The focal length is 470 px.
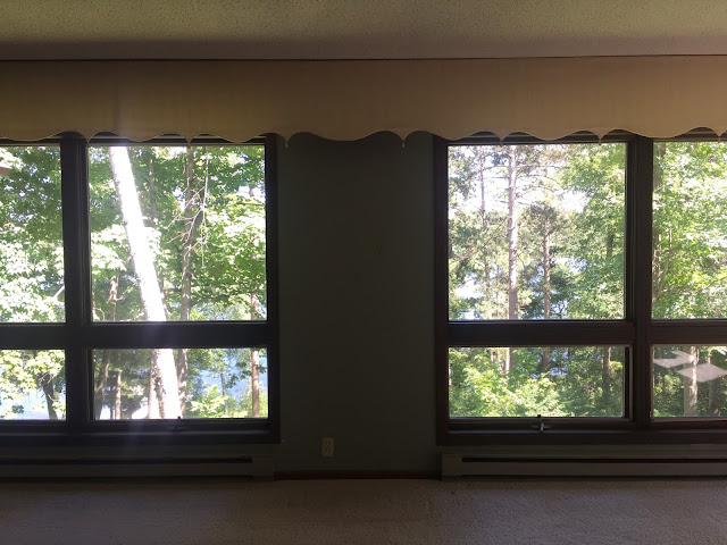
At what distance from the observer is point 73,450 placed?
9.36ft

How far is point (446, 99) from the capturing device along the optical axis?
2633mm

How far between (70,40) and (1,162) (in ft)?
3.23

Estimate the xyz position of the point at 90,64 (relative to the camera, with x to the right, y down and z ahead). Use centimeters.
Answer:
(-154, -118, 266)

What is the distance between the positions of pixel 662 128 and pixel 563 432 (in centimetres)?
185

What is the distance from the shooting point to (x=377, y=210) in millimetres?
2820

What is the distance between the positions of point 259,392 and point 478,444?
138cm

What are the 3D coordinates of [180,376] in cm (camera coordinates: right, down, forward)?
(-114, 64, 292)

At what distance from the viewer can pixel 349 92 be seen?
263 centimetres

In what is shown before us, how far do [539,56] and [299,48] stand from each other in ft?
4.39

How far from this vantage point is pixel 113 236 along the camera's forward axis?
2.89 meters

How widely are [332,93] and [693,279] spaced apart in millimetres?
2458

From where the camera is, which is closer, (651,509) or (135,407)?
(651,509)

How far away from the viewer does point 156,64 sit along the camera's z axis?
266cm

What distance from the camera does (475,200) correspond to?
9.43ft

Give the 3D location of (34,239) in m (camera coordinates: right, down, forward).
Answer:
(-2.02, -0.21, 2.90)

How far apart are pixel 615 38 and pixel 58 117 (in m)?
3.03

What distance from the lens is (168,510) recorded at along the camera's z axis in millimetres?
2512

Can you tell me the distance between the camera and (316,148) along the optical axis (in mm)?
2801
